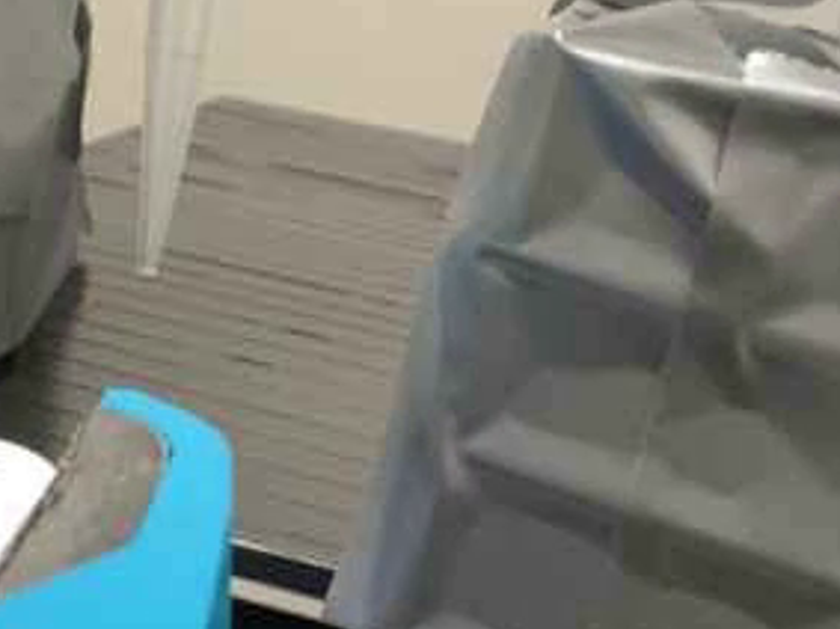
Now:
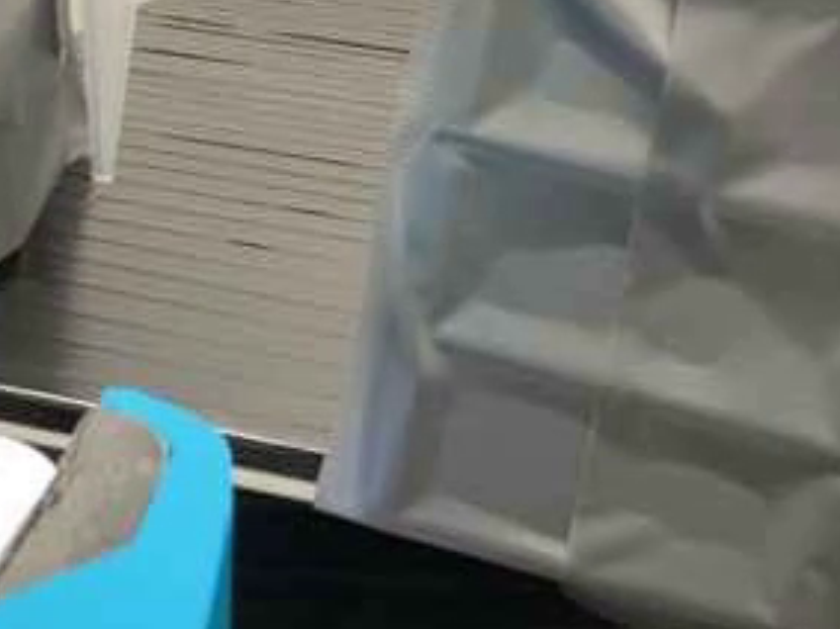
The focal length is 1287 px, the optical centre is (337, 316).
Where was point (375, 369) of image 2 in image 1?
[397, 480]
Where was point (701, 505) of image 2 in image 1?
out of view
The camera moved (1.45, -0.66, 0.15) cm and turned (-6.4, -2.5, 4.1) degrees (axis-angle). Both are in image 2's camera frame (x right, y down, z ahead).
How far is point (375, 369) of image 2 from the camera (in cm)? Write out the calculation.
Match in image 1: (397, 480)
Lens distortion: small
Corrected for the turn = (397, 480) rotated by (6.4, 2.5, -4.1) degrees = (459, 329)
Disparity in x = 459 − 375 = 84 px
Pixels from centre = 459 − 337 = 122 px
Depth = (focal length × move right − pixels from centre × move ahead) ÷ disparity = (1287 × 1.45 − 122 × 0.15) ÷ 84 = (1866.15 − 18.3) ÷ 84 = 1847.85 ÷ 84 = 22.0 cm
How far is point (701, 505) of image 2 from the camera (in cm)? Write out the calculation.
Match in image 1: out of view, so can't triangulate
Depth by eye ≈ 21.2 cm
